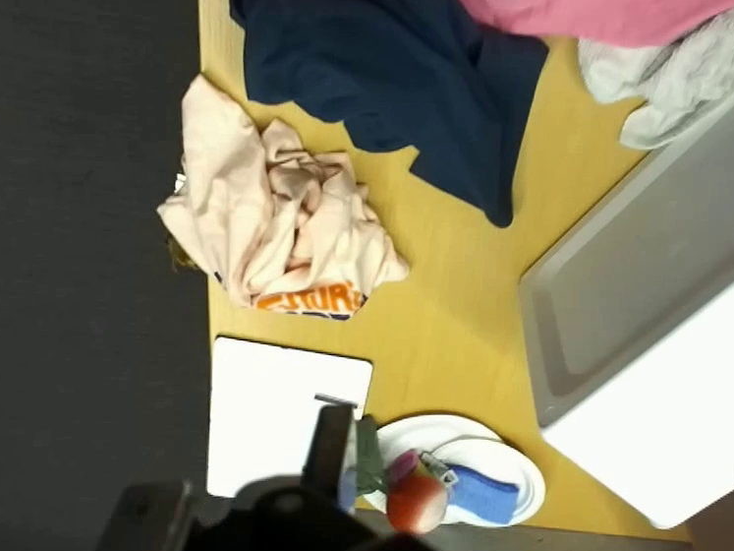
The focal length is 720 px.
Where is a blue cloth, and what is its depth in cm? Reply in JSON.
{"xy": [484, 494], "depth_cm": 103.7}
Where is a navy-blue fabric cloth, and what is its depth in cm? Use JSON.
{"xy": [388, 64], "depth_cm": 59.8}
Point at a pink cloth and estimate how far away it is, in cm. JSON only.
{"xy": [637, 30], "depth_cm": 60.7}
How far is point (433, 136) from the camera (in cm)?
64.2
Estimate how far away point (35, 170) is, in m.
1.62
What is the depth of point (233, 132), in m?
0.71
